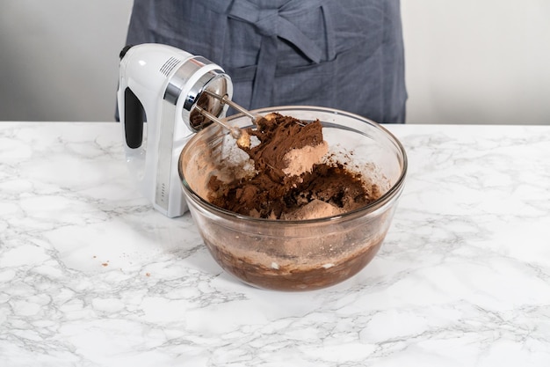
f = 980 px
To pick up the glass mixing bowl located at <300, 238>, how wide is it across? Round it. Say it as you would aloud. Twenty-three centimetres.
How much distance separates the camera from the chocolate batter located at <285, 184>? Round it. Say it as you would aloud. One hundred seventeen centimetres.
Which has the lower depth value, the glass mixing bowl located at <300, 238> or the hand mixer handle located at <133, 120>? The glass mixing bowl.
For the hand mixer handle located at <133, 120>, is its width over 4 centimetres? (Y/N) N.
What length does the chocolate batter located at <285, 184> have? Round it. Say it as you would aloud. Twenty centimetres.
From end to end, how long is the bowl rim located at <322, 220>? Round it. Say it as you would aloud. Twenty-five centimetres.
